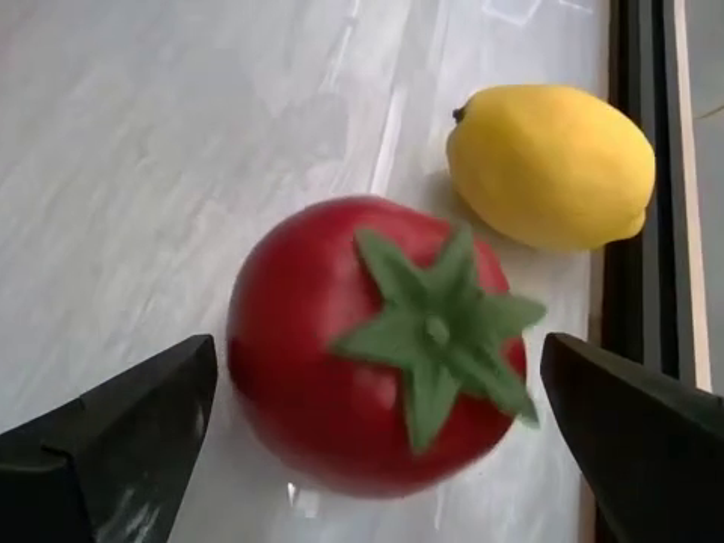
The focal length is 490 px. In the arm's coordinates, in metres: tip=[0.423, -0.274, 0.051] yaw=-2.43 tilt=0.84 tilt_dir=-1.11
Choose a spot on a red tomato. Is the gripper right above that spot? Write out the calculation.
Red tomato: pixel (373, 347)
Where the gripper would land: (382, 358)
Gap right in the picture ≈ -0.007 m
Gap up in the picture ≈ -0.002 m
Picture right, in the arm's axes = (cos(yaw), sin(yaw)) = (cos(-2.43), sin(-2.43)) = (-0.757, -0.653)
Picture up, in the arm's axes = (-sin(yaw), cos(yaw)) = (0.653, -0.757)
Move = gap right × picture right + gap up × picture up = -0.007 × (-0.757, -0.653) + (-0.002) × (0.653, -0.757) = (0.004, 0.006) m
Target = tip + move = (0.423, -0.274) + (0.004, 0.006) = (0.427, -0.268) m
Distance to move = √(0.004² + 0.006²) = 0.007 m
Lined up (within 0.02 m)? 0.007 < 0.02, so yes
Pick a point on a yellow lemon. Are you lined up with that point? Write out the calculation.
Yellow lemon: pixel (548, 163)
Where the gripper would land: (382, 358)
Gap right in the picture ≈ 0.056 m
Gap up in the picture ≈ 0.065 m
Picture right, in the arm's axes = (cos(yaw), sin(yaw)) = (cos(-2.43), sin(-2.43)) = (-0.757, -0.653)
Picture up, in the arm's axes = (-sin(yaw), cos(yaw)) = (0.653, -0.757)
Move = gap right × picture right + gap up × picture up = 0.056 × (-0.757, -0.653) + 0.065 × (0.653, -0.757) = (0.000, -0.086) m
Target = tip + move = (0.423, -0.274) + (0.000, -0.086) = (0.423, -0.360) m
Distance to move = √(0.000² + (-0.086)²) = 0.086 m
Lined up (within 0.02 m)? 0.086 ≥ 0.02, so no
